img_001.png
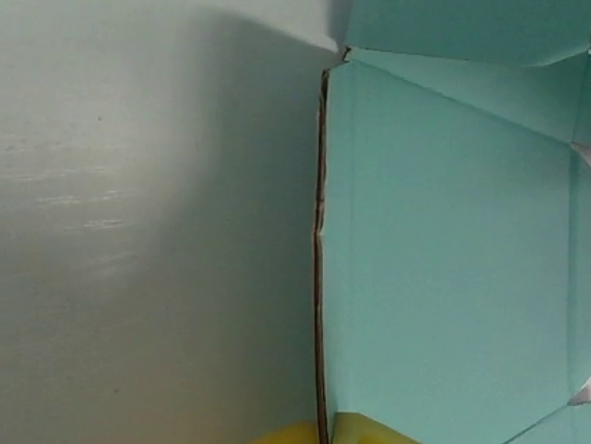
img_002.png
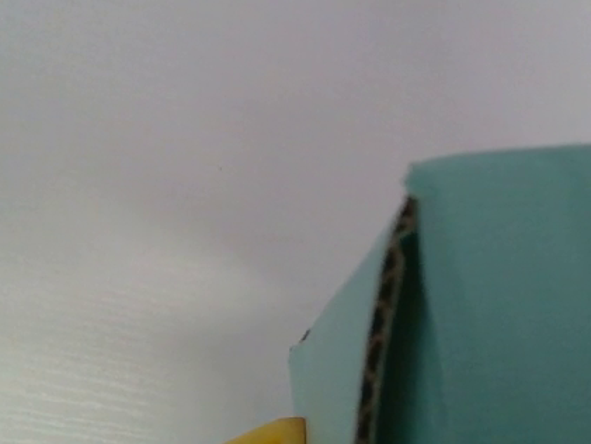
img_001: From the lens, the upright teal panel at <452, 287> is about 16 cm away.
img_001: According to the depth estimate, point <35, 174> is 7 cm from the camera.
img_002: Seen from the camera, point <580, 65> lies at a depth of 29 cm.
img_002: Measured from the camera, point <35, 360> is 18 cm away.
